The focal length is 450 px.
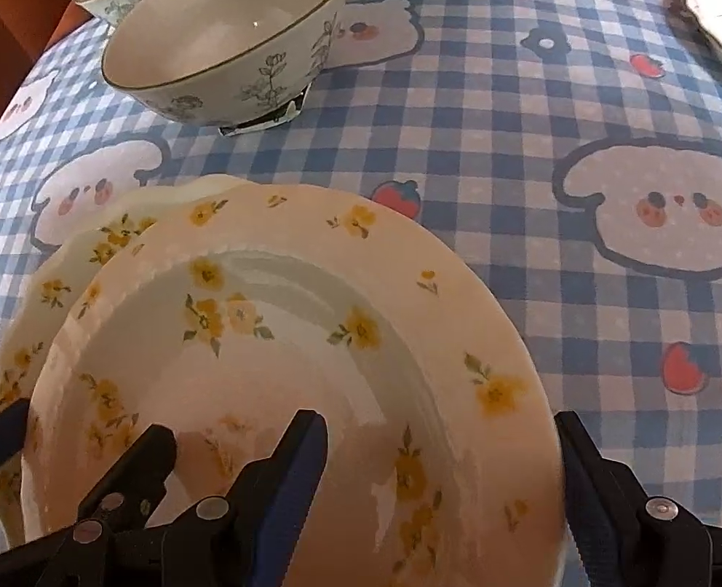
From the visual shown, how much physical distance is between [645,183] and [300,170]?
0.540 feet

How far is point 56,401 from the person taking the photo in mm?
140

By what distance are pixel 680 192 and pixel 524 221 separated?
84 millimetres

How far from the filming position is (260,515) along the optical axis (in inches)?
2.87

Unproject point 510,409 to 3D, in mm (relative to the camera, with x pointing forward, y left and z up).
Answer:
(96, -34, -27)

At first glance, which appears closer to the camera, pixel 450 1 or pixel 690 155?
pixel 690 155

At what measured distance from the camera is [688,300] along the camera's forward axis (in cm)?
15.2

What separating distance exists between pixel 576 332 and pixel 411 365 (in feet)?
0.279

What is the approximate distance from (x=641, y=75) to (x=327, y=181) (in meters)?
0.190

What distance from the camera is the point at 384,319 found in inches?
4.58

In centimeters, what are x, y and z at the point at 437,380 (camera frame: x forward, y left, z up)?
(10.5, -1.8, -2.1)

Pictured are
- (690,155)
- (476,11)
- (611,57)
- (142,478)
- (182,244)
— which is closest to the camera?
(142,478)

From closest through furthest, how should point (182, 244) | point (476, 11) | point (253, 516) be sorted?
point (253, 516), point (182, 244), point (476, 11)

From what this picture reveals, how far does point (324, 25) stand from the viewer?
0.529ft

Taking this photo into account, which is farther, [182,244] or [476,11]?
[476,11]

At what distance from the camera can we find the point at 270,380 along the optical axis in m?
0.142

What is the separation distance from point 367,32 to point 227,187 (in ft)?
0.506

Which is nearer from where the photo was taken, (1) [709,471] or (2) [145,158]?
(1) [709,471]

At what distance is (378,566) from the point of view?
0.107m

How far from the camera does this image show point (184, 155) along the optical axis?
0.753 feet

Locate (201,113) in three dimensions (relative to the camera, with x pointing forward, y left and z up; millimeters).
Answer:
(176, 71, 77)

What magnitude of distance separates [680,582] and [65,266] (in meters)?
0.234

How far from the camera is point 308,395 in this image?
13.5 centimetres
